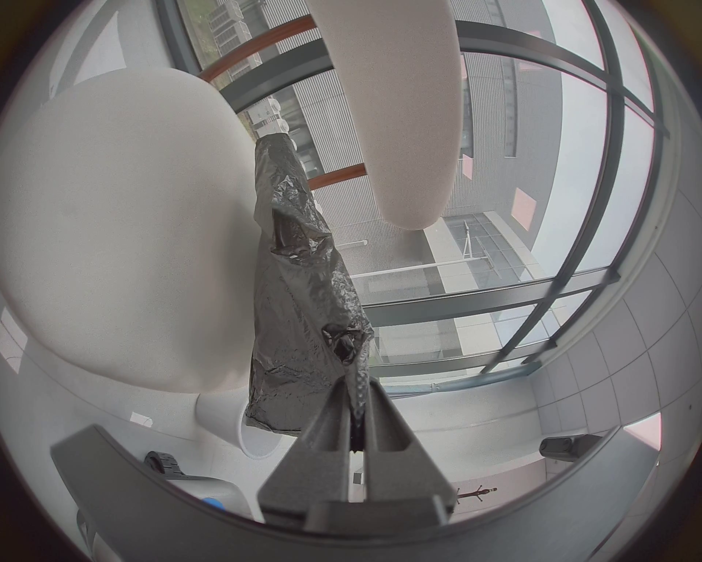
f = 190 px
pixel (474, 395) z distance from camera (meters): 2.7
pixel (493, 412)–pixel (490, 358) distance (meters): 1.6
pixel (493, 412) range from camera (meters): 2.5
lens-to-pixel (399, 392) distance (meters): 2.7
